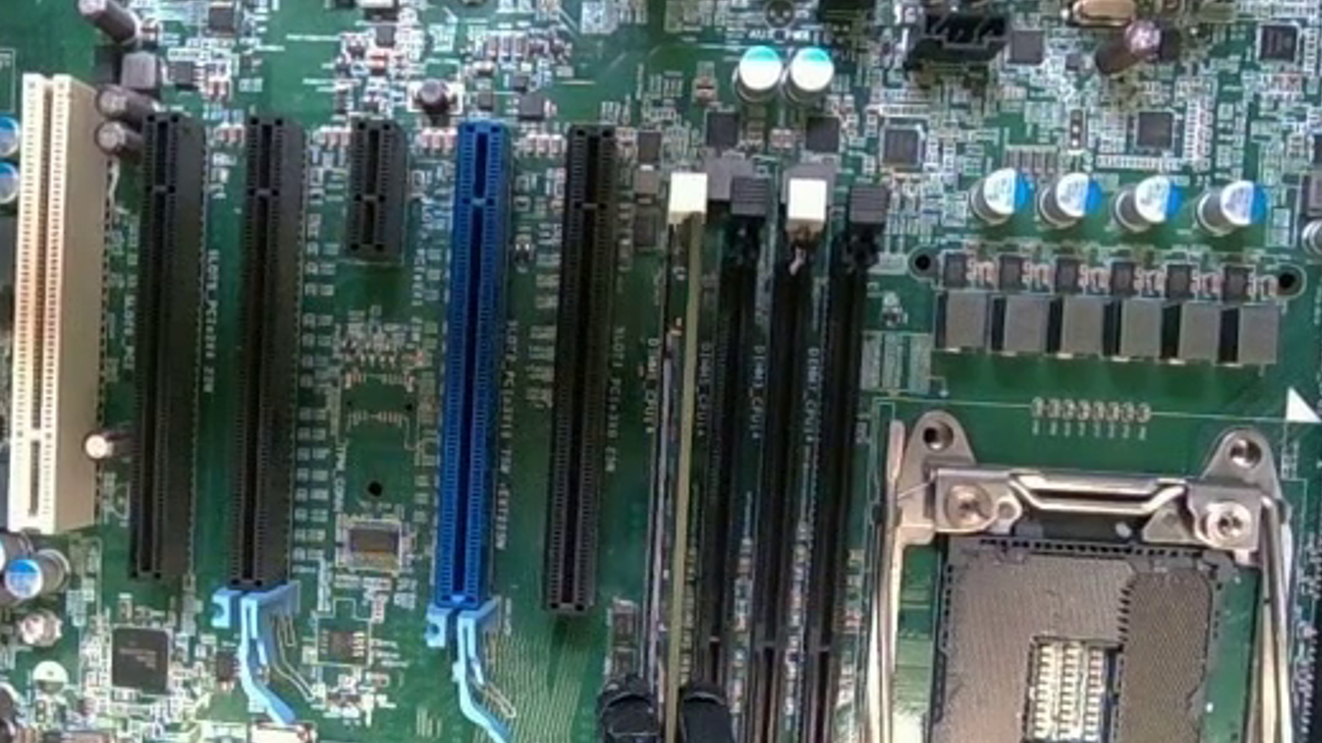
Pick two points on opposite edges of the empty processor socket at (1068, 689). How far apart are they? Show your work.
Real span ≈ 4.5 cm
Edge pixels: (944, 678), (1187, 701)
Apparent span = sqrt((1187 - 944)^2 + (701 - 678)^2) = 244 px
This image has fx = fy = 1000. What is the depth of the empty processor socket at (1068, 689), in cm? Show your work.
Distance from the camera = focal length * real span / apparent span = 1000 * 4.5 / 244 = 18.4 cm
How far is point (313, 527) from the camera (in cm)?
19.9
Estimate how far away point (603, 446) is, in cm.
19.2
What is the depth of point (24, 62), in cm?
19.9
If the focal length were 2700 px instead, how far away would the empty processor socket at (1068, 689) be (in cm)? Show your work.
Distance from the camera = focal length * real span / apparent span = 2700 * 4.5 / 244 = 49.8 cm
